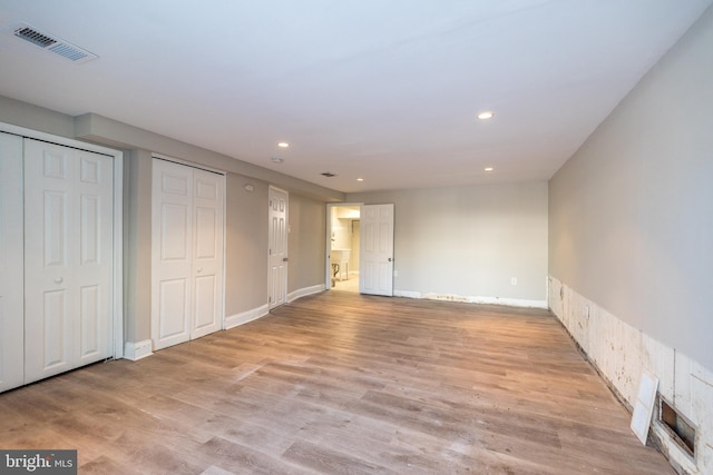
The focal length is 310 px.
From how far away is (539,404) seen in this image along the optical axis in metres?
2.44

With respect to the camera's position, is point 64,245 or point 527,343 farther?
point 527,343

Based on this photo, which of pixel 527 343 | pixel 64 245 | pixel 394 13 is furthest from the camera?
pixel 527 343

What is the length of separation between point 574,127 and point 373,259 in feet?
15.5

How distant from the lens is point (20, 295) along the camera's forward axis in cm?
260

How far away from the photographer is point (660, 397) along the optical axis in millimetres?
1914

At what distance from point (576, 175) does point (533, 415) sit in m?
2.90

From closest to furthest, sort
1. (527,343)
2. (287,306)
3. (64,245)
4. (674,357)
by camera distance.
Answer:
(674,357), (64,245), (527,343), (287,306)

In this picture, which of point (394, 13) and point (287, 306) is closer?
point (394, 13)

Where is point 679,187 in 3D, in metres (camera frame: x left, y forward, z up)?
(-1.81, 1.72, 0.28)

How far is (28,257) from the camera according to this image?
2.64m

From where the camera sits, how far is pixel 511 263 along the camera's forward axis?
595cm

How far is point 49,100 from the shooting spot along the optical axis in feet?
8.30

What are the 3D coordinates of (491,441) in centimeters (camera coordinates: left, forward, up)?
(-88, 200, -133)

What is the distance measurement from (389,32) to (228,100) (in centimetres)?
147

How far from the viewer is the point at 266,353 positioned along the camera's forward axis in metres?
3.48

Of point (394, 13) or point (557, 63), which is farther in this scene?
point (557, 63)

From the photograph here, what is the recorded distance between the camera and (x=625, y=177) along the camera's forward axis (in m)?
2.38

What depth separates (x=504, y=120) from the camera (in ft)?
9.17

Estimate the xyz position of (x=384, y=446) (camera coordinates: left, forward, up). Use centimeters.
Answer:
(-18, 194, -133)

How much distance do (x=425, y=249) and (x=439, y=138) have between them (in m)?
3.69

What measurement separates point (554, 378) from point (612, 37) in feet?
9.06

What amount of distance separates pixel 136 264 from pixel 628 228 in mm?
4525
